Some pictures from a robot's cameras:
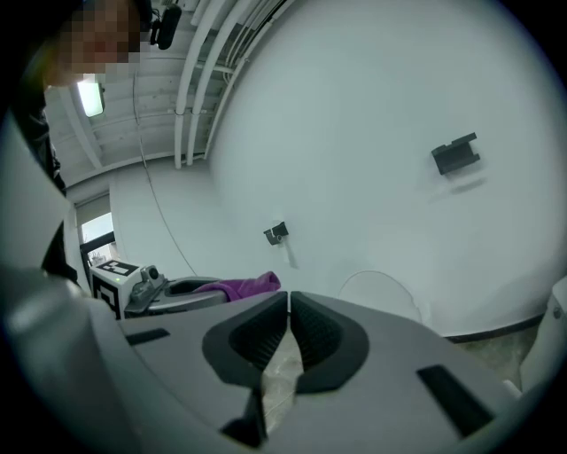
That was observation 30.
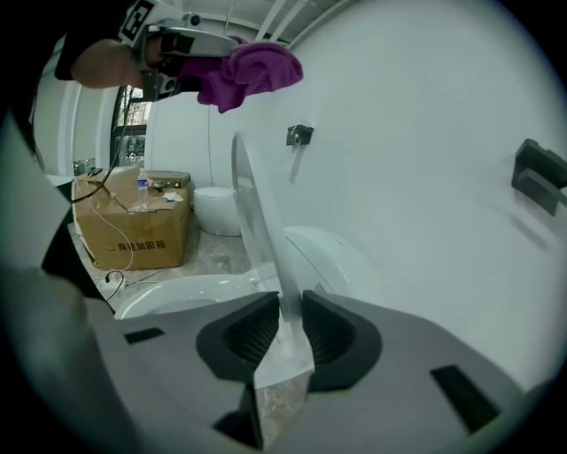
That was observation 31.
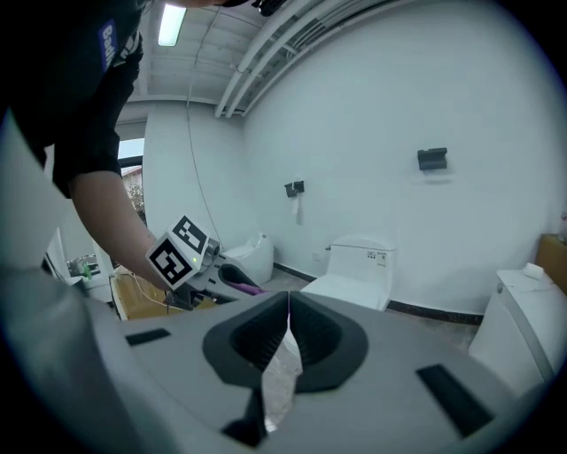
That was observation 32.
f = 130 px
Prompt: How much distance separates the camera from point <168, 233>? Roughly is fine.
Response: Approximately 13 cm

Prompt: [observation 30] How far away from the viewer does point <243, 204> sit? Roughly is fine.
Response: Approximately 137 cm

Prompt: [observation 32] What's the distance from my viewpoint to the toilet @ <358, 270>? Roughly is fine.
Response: Approximately 69 cm

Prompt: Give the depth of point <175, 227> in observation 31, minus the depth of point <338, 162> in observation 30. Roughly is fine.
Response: 13 cm

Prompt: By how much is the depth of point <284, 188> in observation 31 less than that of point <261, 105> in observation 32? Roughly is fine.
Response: 44 cm

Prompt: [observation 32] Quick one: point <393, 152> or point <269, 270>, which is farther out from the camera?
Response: Point <269, 270>

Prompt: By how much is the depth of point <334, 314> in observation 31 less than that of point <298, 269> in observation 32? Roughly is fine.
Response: 152 cm

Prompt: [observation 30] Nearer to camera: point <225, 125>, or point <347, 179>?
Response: Point <347, 179>

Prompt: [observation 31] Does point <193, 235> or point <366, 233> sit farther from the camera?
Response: Point <193, 235>

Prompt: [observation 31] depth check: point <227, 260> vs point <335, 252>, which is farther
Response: Point <227, 260>

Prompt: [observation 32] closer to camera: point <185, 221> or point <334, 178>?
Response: Point <185, 221>

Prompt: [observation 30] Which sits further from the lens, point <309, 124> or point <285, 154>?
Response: Point <285, 154>

